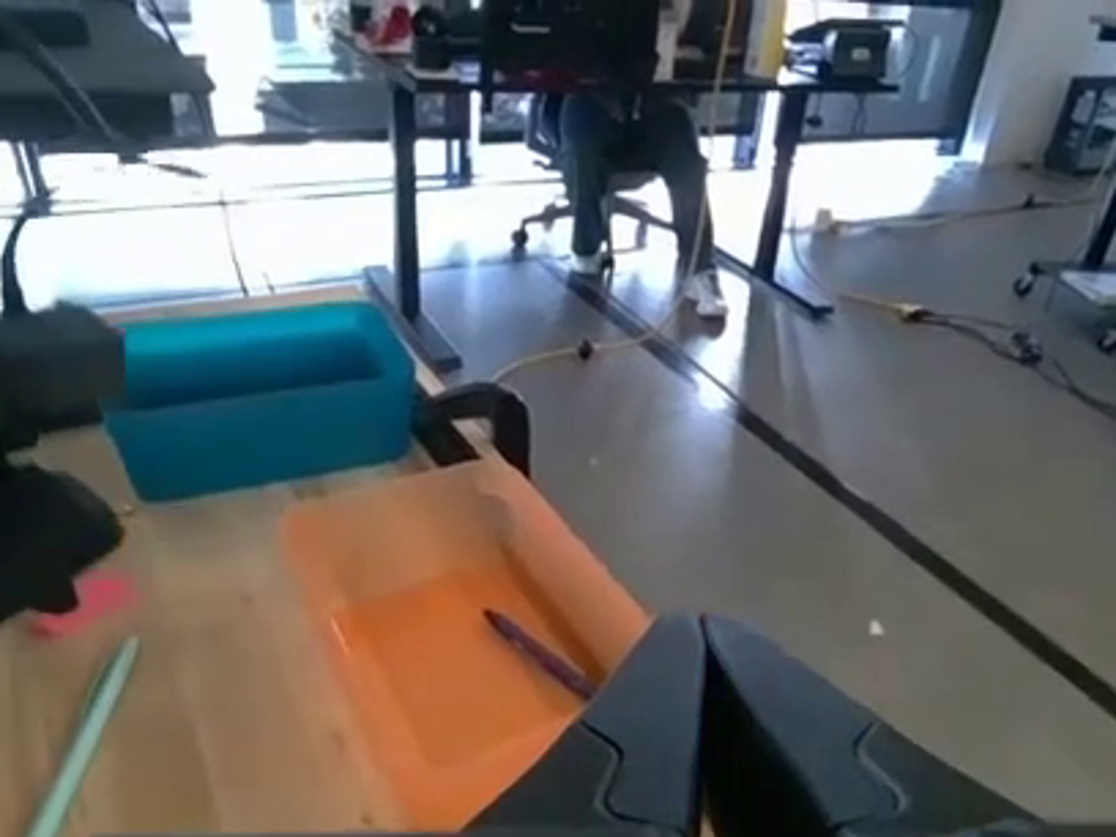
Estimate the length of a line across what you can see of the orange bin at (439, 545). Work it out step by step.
Physical span: about 14.1 cm
Opposite edges: (344, 681), (601, 566)
Span in the image = sqrt((601 - 344)^2 + (681 - 566)^2) = 282 px
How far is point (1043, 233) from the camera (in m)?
4.306
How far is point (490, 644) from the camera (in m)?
0.472
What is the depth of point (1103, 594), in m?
1.991
